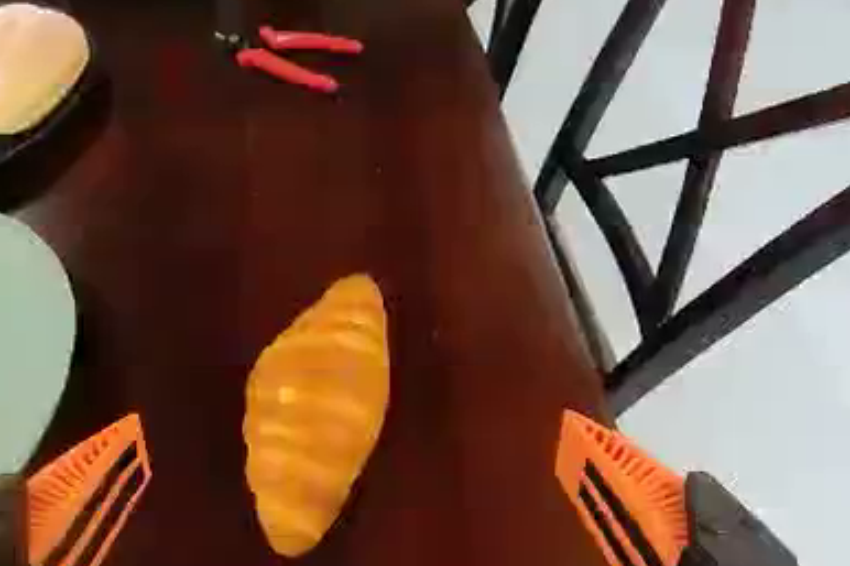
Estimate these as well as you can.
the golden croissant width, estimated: 6.2 cm
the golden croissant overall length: 11.4 cm
